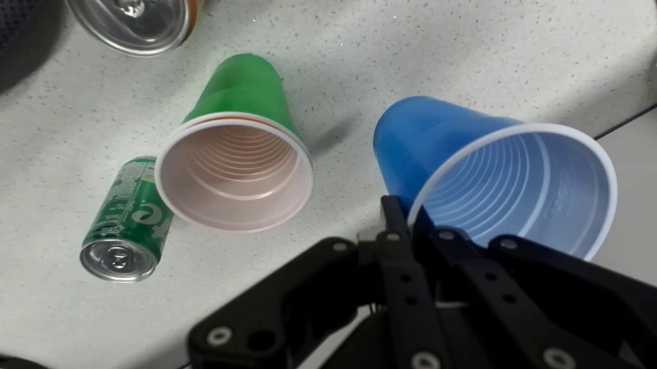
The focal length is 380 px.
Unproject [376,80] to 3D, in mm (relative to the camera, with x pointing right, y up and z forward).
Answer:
(40, 92, 330)

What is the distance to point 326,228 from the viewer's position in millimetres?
458

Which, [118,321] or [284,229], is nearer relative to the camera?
[284,229]

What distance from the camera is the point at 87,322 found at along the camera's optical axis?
0.54 meters

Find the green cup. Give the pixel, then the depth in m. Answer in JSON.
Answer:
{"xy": [246, 87], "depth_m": 0.232}

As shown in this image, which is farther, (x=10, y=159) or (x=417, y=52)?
(x=10, y=159)

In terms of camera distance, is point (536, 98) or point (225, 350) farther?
point (536, 98)

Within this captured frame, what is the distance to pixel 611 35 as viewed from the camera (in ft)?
1.06

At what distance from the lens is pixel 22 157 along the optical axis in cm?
34.8

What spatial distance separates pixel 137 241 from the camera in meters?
0.29

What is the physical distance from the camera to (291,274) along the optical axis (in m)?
0.11

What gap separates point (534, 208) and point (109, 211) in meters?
0.29

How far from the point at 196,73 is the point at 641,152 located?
1.401ft

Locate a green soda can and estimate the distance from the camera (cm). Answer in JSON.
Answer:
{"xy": [134, 205], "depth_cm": 30.3}

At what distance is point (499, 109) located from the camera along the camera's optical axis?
36.4 cm

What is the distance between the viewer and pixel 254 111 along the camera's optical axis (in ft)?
0.66

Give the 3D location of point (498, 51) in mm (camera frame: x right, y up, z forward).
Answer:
(143, 114, 322)

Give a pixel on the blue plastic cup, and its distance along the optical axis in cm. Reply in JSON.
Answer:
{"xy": [436, 138], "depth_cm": 15.5}

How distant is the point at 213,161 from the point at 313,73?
117 mm

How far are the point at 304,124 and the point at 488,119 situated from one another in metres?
0.22
